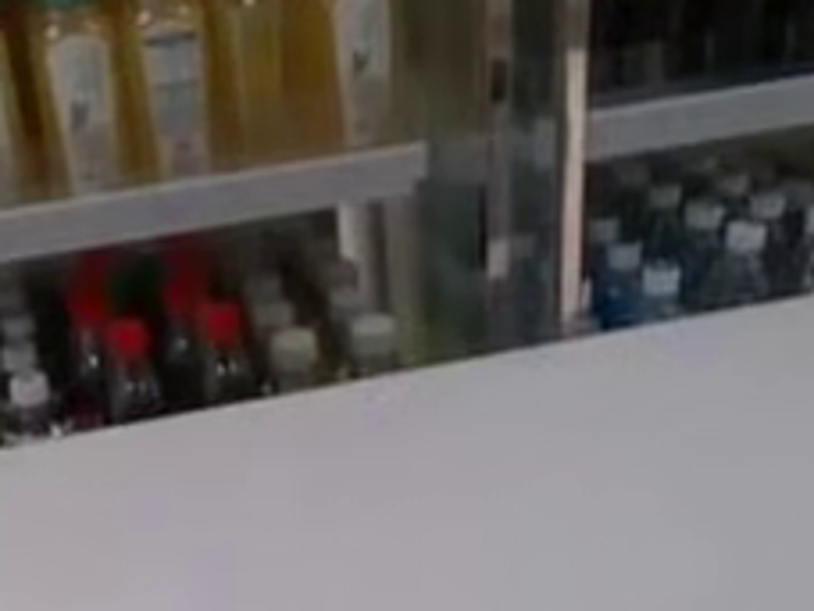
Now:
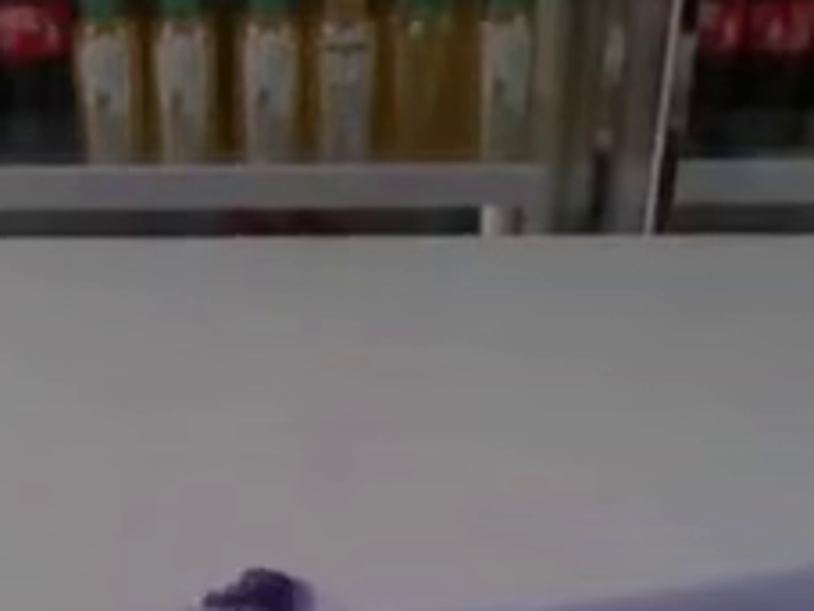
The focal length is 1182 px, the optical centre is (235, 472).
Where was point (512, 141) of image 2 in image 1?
[381, 120]
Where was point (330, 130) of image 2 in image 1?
[165, 140]
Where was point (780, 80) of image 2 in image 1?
[668, 6]
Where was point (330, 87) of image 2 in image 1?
[157, 89]
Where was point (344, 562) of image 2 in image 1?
out of view
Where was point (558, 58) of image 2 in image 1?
[423, 17]
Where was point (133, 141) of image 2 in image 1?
out of view
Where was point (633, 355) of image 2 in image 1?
out of view
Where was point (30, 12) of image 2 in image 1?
out of view
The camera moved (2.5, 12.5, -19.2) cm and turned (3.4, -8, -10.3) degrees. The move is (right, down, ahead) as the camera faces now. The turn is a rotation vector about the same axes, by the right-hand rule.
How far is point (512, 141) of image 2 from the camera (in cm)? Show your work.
In image 1: (381, 120)
Lens distortion: small
With the camera's turn undone = (381, 120) rotated by (-3.4, 8, 10.3) degrees = (604, 232)
Disparity in x = 604 − 512 = 92 px
Pixels from centre = 604 − 235 = 369 px
Depth = (focal length × move right − pixels from centre × move ahead) / disparity = (1182 × 2.5 − 369 × (-19.2)) / 92 = (2955 − (-7084.8)) / 92 = 10039.8 / 92 = 109.1 cm
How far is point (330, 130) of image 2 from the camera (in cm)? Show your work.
In image 1: (165, 140)
Lens distortion: small
With the camera's turn undone = (165, 140) rotated by (-3.4, 8, 10.3) degrees = (383, 221)
Disparity in y = 221 − 130 = 91 px
Pixels from centre = 221 − 472 = -251 px
Depth = (focal length × move down − pixels from centre × move ahead) / disparity = (1182 × 12.5 − (-251) × (-19.2)) / 91 = (14775 − 4819.2) / 91 = 9955.8 / 91 = 109.4 cm
